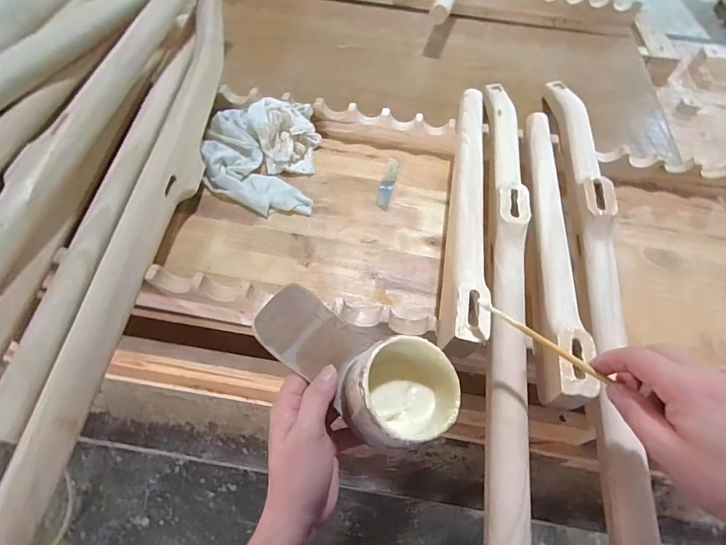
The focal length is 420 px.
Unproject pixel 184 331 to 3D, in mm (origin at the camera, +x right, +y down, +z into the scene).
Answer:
(-221, 73, 518)

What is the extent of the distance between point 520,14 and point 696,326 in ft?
2.385

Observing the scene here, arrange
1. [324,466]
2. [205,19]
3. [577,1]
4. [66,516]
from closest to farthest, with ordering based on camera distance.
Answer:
1. [324,466]
2. [205,19]
3. [577,1]
4. [66,516]

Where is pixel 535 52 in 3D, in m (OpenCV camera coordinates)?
(0.347, -0.441, 0.837)

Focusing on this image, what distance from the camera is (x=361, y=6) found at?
926mm

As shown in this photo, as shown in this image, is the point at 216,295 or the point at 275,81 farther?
the point at 275,81

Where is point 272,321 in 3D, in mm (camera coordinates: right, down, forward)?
(-74, 40, 344)

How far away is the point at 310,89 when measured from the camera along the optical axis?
2.456 ft

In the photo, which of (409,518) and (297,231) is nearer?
(297,231)

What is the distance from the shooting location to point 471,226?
0.453 metres

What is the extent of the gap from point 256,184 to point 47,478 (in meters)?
0.381

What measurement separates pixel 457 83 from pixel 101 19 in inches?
22.58

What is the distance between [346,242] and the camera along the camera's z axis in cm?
53.4

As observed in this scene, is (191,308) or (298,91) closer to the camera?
(191,308)

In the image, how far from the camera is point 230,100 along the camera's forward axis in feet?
2.053

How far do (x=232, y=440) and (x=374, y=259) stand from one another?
323 mm

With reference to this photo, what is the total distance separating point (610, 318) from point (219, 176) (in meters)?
0.491

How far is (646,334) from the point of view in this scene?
0.483 metres

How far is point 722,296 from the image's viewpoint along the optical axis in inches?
20.31

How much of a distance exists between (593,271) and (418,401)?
0.826ft

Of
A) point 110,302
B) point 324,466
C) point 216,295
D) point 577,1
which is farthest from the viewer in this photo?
point 577,1

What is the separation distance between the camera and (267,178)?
56.9 cm

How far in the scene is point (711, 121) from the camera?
979 mm
